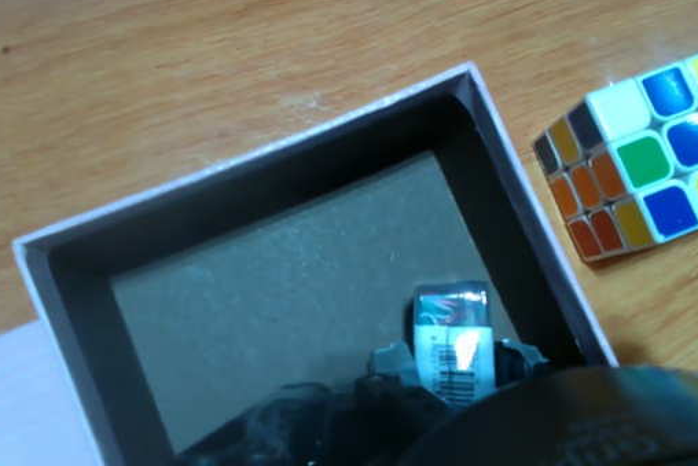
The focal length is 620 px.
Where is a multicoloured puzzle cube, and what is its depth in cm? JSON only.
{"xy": [657, 154], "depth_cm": 20.7}
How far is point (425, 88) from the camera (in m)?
0.190
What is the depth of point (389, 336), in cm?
24.8
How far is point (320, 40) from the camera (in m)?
0.268
